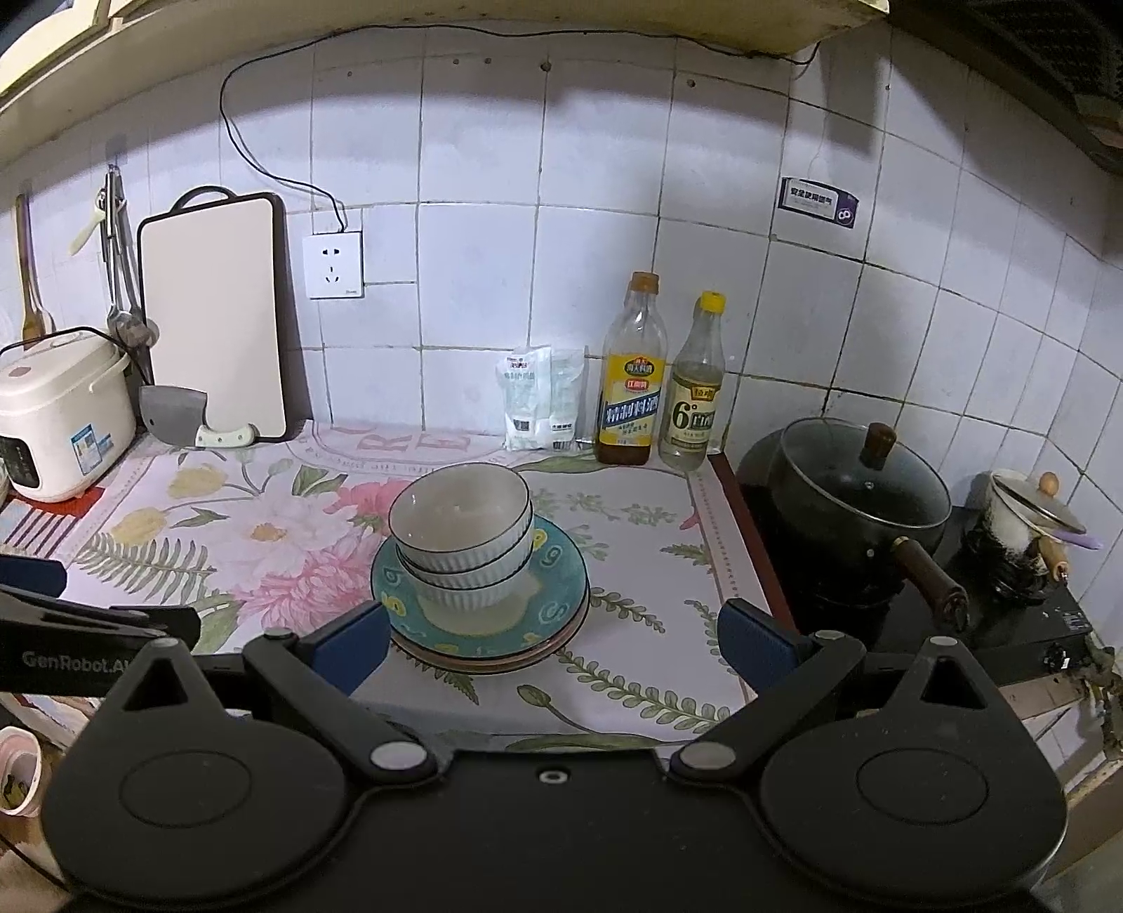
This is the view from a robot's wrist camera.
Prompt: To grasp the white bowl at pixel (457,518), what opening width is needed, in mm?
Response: 116 millimeters

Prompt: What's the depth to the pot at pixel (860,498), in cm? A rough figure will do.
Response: 53 centimeters

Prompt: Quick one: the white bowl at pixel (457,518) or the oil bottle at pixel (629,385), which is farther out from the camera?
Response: The oil bottle

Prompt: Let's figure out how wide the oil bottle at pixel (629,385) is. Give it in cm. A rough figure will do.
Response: 8 centimeters

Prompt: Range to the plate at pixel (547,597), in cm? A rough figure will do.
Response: 48 centimeters

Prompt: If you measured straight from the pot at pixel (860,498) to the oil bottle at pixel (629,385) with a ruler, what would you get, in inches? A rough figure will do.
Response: 13 inches

